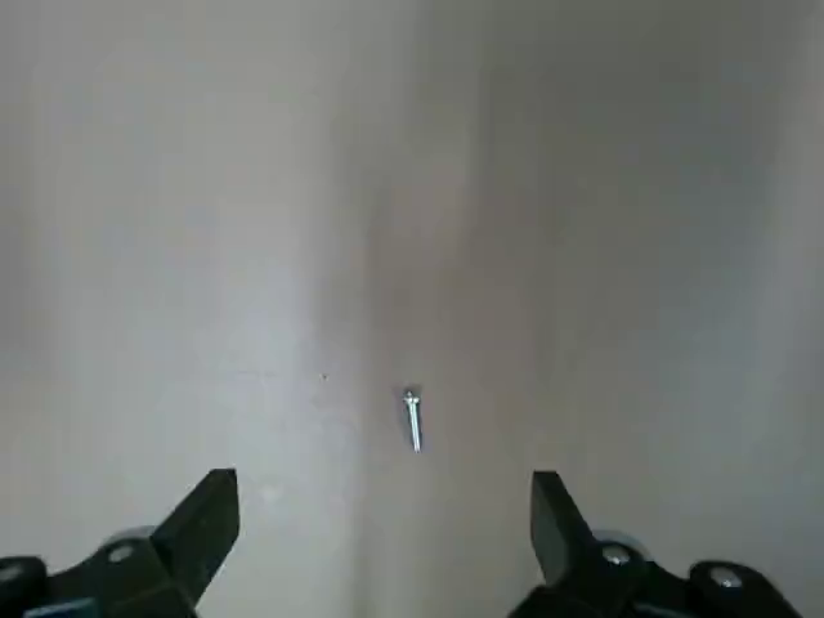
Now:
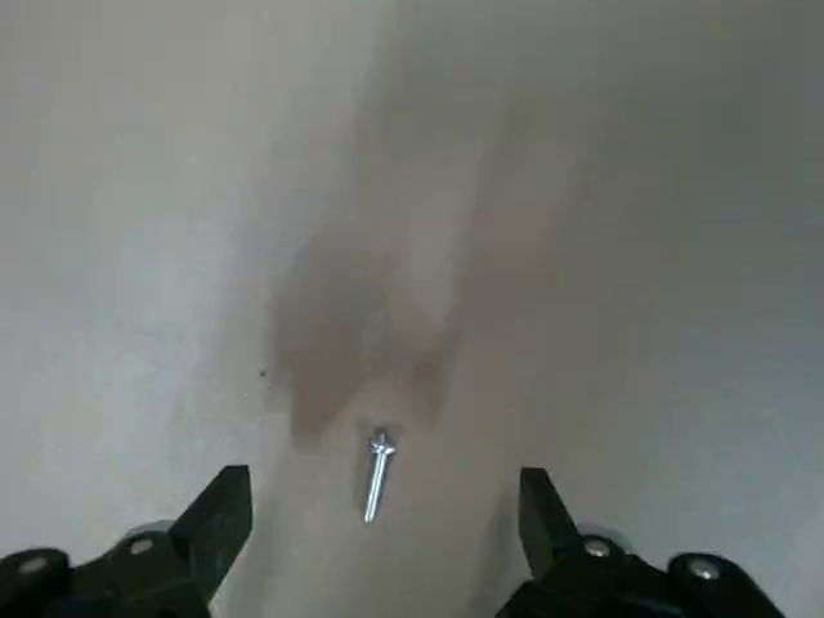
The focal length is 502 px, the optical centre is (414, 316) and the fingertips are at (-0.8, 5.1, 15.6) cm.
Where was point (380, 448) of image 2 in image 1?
[410, 400]
